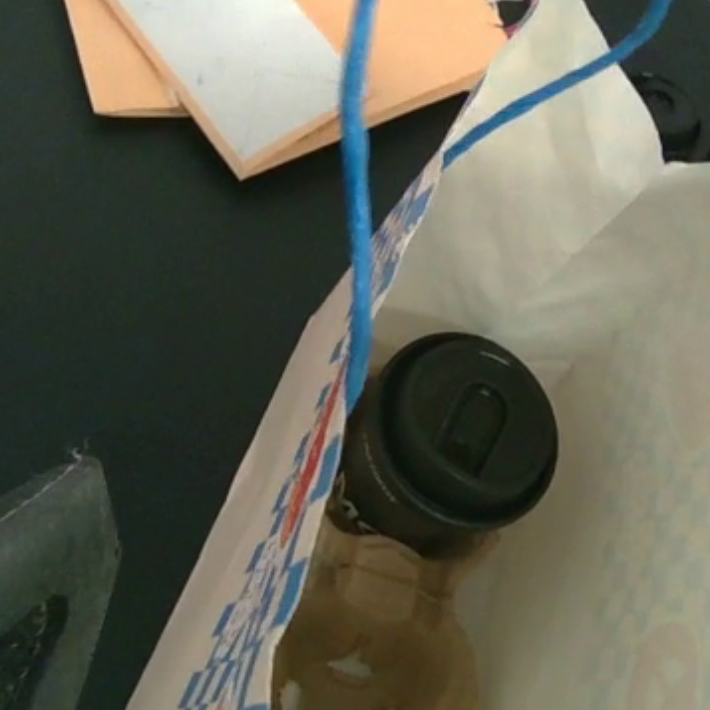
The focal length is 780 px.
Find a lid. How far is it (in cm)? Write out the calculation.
Position in the image: (472, 432)
Edge pixels: (469, 335), (469, 518)
Apparent span = 518 - 335 = 183 px
True span ≈ 7.9 cm
Distance from the camera = focal length × true span / apparent span = 780 × 7.9 / 183 = 33.7 cm
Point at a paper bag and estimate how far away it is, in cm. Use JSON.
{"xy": [631, 273], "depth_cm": 35.7}
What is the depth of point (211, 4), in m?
0.529
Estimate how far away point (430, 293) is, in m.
0.364
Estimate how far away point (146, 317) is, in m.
0.439
